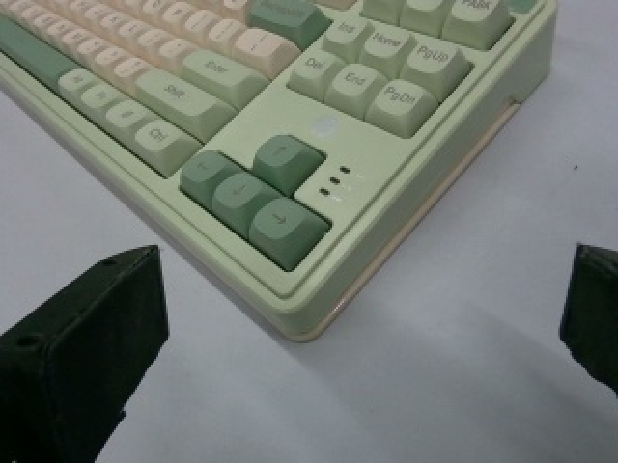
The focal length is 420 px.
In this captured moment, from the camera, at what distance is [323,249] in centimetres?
11.9

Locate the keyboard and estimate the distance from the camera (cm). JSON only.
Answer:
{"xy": [302, 124], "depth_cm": 14.8}

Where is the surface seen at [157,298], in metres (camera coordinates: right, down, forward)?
(-0.032, 0.014, 0.090)

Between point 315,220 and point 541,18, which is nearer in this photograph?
point 315,220

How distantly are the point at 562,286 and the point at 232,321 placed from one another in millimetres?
102

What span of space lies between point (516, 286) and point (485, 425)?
41 mm

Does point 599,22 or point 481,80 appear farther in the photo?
point 599,22

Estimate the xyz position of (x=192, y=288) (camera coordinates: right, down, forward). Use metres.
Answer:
(-0.041, 0.020, 0.149)

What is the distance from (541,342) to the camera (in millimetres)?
113

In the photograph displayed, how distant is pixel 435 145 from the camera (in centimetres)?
12.9

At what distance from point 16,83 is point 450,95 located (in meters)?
0.218

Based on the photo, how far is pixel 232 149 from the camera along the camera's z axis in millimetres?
150

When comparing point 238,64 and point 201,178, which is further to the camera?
point 238,64

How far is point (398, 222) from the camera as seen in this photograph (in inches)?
5.22

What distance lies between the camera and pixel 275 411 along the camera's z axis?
11.9 centimetres

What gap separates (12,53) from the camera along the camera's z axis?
228mm

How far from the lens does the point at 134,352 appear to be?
8.1 centimetres

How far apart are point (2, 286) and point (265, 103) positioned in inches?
5.03
